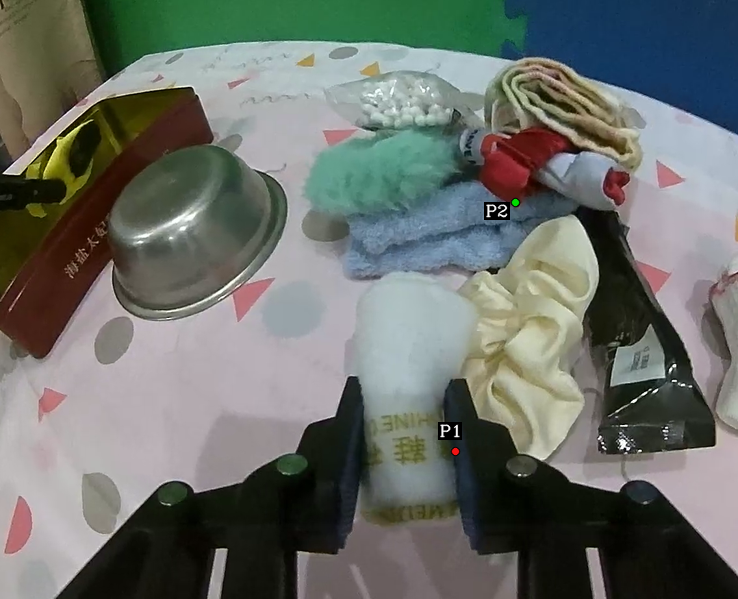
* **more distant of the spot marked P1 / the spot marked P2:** the spot marked P2
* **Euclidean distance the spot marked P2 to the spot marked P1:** 0.10 m
